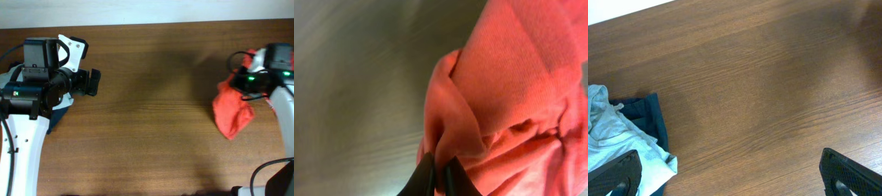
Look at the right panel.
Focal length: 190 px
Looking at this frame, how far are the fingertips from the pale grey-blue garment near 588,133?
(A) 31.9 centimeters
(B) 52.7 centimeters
(A) 31.9 centimeters
